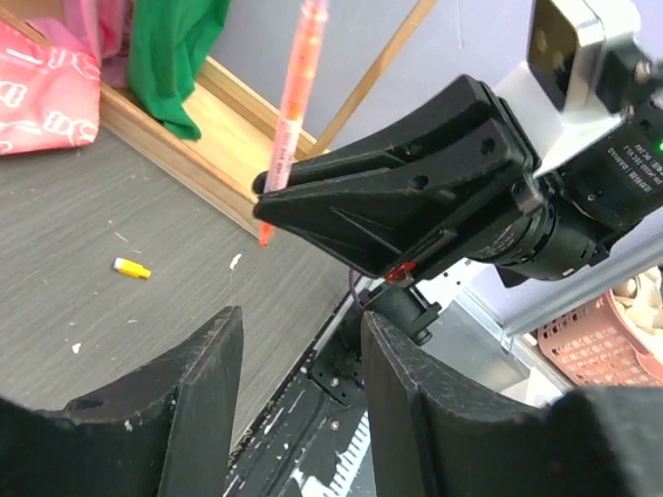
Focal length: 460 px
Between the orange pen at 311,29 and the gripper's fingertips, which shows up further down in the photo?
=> the gripper's fingertips
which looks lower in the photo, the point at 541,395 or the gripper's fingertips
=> the point at 541,395
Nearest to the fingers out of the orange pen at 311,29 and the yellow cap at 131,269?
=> orange pen
